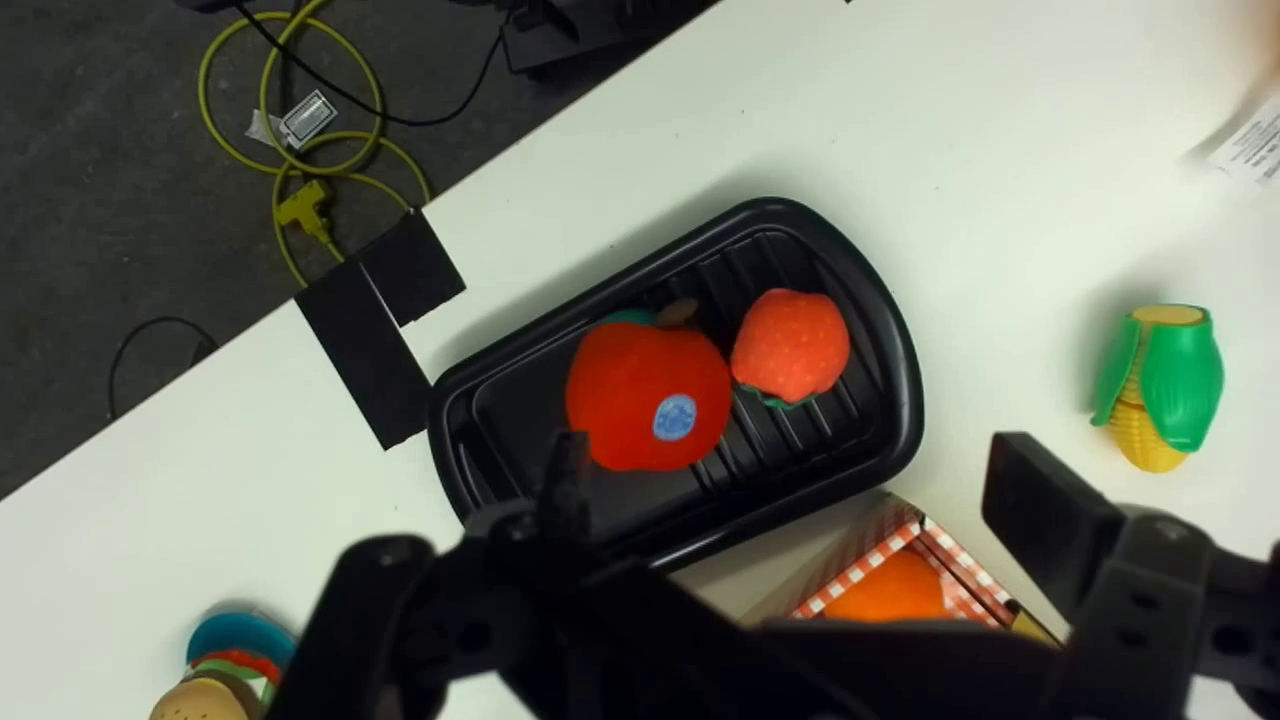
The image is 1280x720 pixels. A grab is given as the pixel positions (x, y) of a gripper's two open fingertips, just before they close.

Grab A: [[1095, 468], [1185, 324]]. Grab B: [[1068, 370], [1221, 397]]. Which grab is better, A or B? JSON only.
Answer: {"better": "B", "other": "finger_hits_object"}

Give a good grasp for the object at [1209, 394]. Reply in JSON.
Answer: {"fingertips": [[1064, 353], [1229, 399]]}

